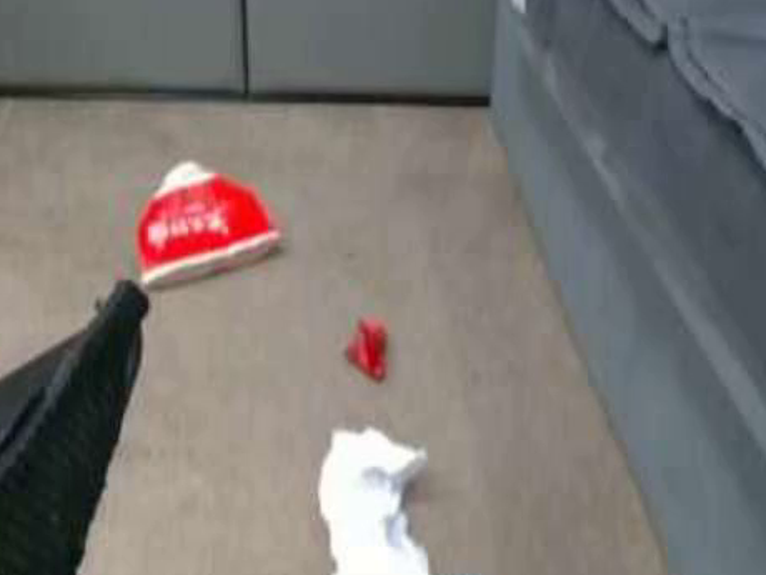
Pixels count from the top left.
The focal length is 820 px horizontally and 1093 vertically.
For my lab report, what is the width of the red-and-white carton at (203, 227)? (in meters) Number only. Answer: 0.143
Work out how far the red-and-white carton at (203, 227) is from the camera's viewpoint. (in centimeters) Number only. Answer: 93.2
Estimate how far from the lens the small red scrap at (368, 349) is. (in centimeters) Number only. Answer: 83.1
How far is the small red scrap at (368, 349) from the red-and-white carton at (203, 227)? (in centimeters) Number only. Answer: 24.3
